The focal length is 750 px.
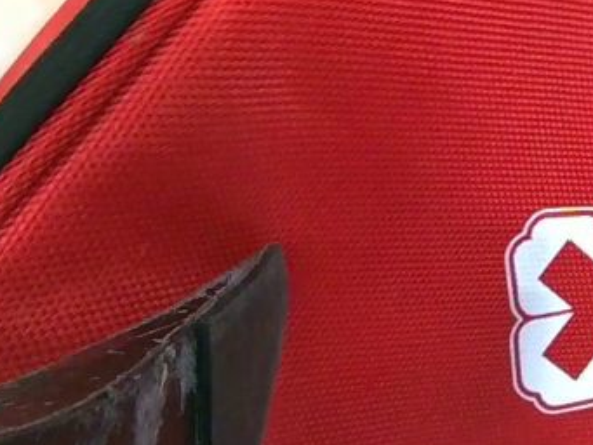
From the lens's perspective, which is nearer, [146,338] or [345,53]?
[146,338]

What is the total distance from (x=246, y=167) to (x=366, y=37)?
3.1 cm

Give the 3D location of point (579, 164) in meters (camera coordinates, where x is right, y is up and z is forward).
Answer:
(0.062, 0.013, 0.158)

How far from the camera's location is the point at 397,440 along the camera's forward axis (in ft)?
0.541

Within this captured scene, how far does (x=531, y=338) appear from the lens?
0.168 m

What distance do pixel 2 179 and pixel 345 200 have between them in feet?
0.184

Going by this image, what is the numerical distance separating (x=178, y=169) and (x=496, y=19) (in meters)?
0.066

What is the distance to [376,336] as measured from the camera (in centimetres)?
15.5

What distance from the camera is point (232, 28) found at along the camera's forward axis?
127mm

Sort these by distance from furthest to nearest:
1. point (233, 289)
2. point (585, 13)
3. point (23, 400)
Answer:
point (585, 13), point (233, 289), point (23, 400)

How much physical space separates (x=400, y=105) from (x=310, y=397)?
0.060 metres

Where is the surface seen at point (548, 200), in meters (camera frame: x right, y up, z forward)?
(0.055, 0.004, 0.158)

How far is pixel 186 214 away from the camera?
0.135 m

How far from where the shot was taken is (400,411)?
0.163 m

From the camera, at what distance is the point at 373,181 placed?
145mm

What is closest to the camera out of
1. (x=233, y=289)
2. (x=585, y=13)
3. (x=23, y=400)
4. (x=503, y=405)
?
(x=23, y=400)

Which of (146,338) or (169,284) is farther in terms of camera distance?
(169,284)

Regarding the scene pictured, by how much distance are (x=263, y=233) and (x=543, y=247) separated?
0.063m

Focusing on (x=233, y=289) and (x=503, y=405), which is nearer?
(x=233, y=289)

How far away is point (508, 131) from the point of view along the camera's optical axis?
0.491 feet

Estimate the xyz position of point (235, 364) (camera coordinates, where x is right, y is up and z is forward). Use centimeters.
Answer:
(-0.9, -2.1, 12.2)

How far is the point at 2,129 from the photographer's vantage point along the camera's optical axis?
12.2 cm
